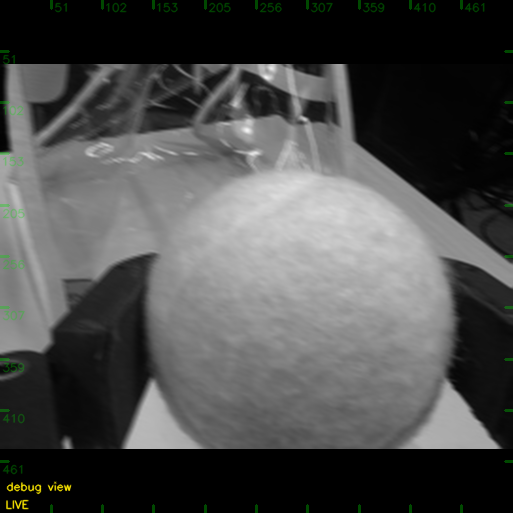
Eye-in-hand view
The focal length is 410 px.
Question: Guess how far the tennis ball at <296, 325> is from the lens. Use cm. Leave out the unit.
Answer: 6.5

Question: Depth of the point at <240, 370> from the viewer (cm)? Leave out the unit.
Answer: 6.7

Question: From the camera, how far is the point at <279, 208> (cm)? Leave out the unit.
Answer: 7.2

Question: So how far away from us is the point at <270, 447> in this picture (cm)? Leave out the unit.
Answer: 7.0

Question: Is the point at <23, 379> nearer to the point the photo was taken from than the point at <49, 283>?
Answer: yep

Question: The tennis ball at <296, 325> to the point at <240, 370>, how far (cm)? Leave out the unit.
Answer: 1.2

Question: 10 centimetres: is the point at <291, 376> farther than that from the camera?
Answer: nope

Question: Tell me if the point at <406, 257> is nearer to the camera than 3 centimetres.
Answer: nope

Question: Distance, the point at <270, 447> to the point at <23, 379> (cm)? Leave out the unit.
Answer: 4.1

